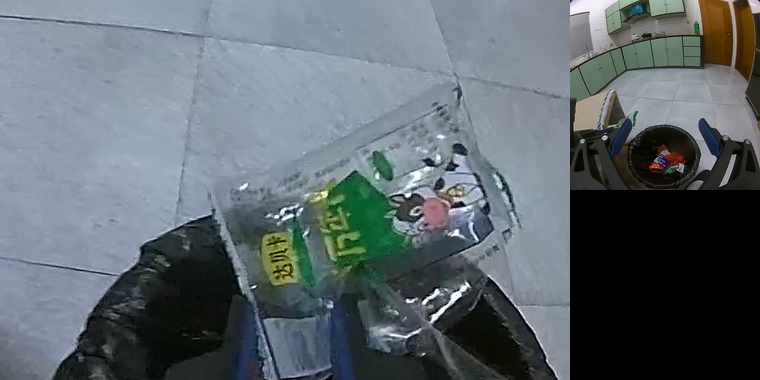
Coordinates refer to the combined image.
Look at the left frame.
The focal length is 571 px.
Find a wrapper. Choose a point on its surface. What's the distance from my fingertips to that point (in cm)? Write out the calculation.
Where the fingertips would meet: at (291, 312), depth ~ 13.1 cm
Wrapper: at (367, 224), depth ~ 12.8 cm
Forward = object depth - fingertip depth = 12.8 - 13.1 = -0.3 cm
Right of the fingertips ~ 1.7 cm
Down from the fingertips ~ -2.1 cm
Distance = sqrt(forward**2 + right**2 + down**2) = sqrt((-0.3)**2 + 1.7**2 + (-2.1)**2) = 2.7 cm
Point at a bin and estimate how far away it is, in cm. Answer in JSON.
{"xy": [105, 350], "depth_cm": 32.5}
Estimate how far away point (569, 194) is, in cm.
91.4
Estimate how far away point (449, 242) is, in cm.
12.4
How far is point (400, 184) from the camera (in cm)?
13.0
